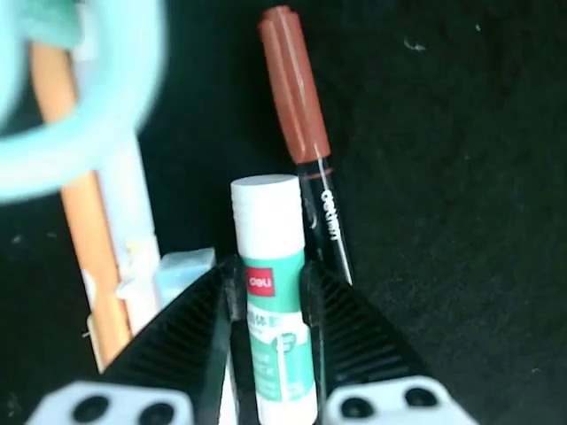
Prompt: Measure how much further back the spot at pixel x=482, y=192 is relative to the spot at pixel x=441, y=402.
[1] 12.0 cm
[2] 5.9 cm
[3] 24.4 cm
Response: [2]

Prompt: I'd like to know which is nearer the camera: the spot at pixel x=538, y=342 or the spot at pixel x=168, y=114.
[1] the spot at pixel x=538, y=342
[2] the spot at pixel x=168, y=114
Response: [2]

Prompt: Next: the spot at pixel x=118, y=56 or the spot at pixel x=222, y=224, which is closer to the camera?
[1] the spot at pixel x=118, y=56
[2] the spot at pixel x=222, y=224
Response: [1]

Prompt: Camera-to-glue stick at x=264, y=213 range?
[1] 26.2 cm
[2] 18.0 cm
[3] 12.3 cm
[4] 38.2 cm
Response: [3]

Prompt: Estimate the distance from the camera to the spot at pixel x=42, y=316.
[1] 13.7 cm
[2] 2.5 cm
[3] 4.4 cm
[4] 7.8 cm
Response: [1]

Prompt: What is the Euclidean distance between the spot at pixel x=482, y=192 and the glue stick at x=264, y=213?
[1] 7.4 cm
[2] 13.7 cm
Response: [1]

